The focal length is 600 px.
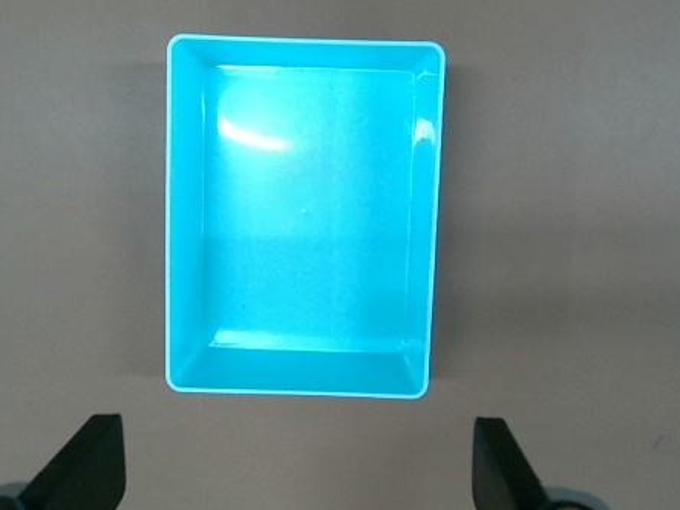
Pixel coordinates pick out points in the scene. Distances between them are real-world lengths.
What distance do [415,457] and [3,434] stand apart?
0.46 metres

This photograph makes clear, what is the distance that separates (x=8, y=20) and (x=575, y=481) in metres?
0.79

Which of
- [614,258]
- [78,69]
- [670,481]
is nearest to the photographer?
[78,69]

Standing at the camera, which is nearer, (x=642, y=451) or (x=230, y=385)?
(x=230, y=385)

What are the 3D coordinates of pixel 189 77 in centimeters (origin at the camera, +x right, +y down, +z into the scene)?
(-14.3, -16.9, 55.5)

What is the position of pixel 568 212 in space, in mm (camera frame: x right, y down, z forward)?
(244, -46, 631)

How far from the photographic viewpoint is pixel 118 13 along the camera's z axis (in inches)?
23.26

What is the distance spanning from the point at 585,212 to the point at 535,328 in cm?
13.6

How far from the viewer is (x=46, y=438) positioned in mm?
660

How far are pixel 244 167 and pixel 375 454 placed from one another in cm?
34.6

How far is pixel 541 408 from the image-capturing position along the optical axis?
664 millimetres

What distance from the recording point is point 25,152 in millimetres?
611

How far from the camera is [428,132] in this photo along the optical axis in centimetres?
56.1

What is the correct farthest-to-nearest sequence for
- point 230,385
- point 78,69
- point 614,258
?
1. point 614,258
2. point 78,69
3. point 230,385

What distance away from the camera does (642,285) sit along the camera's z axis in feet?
2.11

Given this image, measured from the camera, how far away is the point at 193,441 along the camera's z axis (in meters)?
0.66

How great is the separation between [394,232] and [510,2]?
10.42 inches

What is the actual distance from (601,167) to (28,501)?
0.62 m

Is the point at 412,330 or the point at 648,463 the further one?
the point at 648,463

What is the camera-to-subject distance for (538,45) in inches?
23.74

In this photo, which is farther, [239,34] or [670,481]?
[670,481]

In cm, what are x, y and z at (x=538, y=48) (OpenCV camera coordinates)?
(20.5, -21.4, 60.4)

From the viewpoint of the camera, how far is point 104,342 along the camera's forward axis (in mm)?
644
